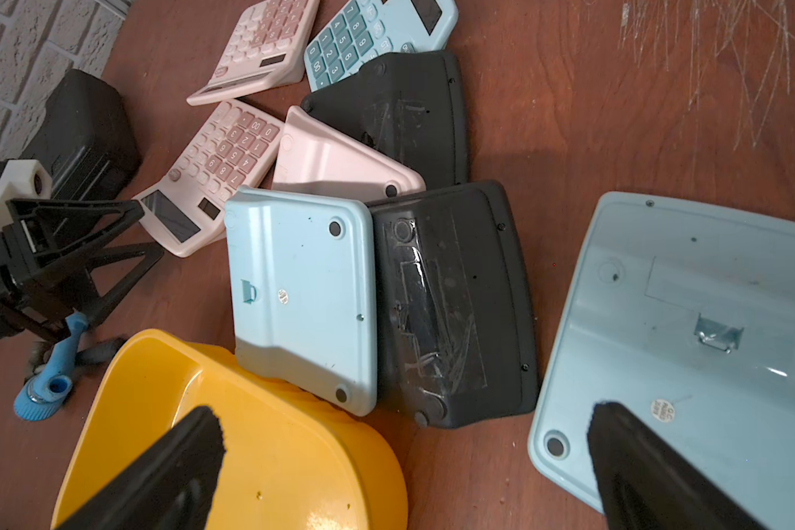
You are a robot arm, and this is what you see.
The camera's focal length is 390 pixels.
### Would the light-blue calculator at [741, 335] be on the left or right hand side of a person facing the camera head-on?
Left

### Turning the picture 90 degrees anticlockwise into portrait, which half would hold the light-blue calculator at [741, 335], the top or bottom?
Top

